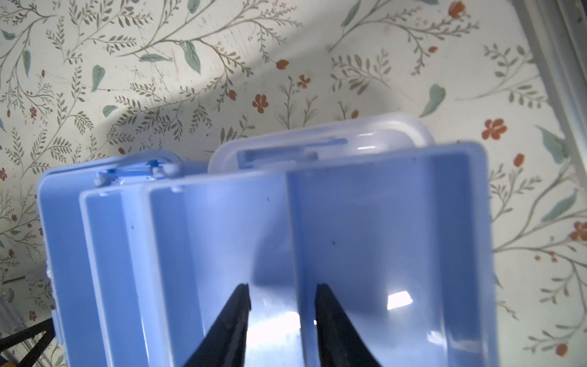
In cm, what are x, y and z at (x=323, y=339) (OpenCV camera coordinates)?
(1.5, 5.7, 7.7)

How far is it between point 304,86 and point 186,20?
0.14 metres

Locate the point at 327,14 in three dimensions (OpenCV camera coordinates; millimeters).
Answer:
(40, -138, 184)

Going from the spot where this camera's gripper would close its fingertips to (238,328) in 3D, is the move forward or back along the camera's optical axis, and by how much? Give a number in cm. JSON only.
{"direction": "back", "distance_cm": 2.1}

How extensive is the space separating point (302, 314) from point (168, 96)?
23.6 centimetres

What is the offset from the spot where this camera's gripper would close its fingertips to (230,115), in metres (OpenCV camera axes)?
(-0.053, -0.111, 0.119)

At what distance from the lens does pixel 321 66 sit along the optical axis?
18.9 centimetres

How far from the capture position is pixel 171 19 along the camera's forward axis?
21.8cm

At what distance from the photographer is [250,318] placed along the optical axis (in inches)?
4.26

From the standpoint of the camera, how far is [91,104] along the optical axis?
0.825ft

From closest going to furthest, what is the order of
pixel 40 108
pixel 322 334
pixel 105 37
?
pixel 322 334
pixel 105 37
pixel 40 108

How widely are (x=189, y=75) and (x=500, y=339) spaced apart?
1.215ft

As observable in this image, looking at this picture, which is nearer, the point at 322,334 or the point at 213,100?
the point at 322,334

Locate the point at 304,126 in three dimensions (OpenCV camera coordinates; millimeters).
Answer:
(20, -47, 197)

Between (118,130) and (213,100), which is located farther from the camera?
(118,130)

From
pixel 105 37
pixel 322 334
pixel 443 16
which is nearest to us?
pixel 322 334

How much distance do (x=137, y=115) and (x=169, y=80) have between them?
0.183ft

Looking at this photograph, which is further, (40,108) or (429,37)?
(40,108)

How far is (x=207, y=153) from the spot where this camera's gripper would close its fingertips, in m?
0.17

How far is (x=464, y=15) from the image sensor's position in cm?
16.2

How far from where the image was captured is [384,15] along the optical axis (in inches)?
6.87

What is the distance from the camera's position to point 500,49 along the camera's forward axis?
0.521 feet

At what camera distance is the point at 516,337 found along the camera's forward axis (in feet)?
0.56

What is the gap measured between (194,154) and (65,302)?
0.544ft

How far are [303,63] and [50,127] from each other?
1.102 feet

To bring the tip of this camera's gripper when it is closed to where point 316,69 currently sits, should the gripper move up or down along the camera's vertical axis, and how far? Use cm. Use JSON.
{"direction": "up", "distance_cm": 14.5}

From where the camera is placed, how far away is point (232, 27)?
0.672ft
